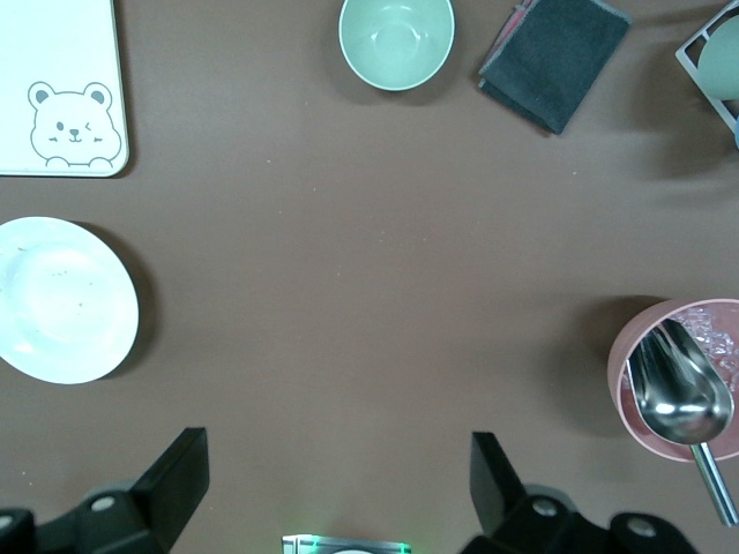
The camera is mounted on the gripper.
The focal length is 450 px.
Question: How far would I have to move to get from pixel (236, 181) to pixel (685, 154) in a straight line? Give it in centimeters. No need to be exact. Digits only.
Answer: 54

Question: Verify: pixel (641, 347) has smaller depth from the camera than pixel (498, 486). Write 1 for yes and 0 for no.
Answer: 0

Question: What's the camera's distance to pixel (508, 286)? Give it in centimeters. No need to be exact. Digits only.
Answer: 57

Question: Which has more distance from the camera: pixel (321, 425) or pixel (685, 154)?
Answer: pixel (321, 425)

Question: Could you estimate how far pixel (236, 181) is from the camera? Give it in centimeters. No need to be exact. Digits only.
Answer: 56

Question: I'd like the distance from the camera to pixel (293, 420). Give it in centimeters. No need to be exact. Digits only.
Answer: 63

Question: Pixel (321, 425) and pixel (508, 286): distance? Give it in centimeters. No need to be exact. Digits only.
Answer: 32

